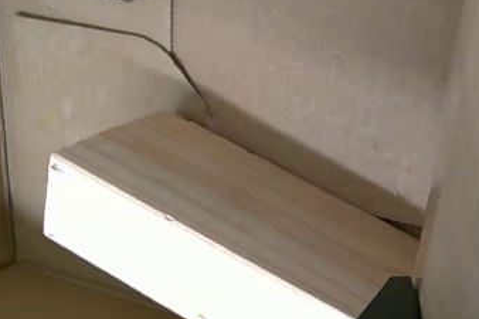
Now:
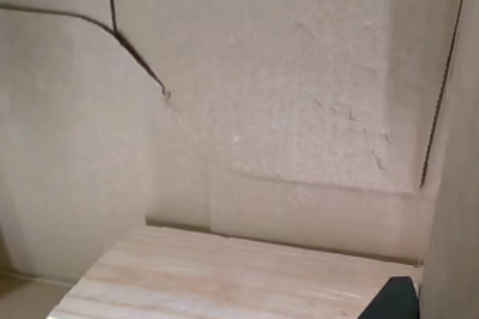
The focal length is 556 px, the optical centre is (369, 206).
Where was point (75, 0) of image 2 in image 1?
[141, 22]
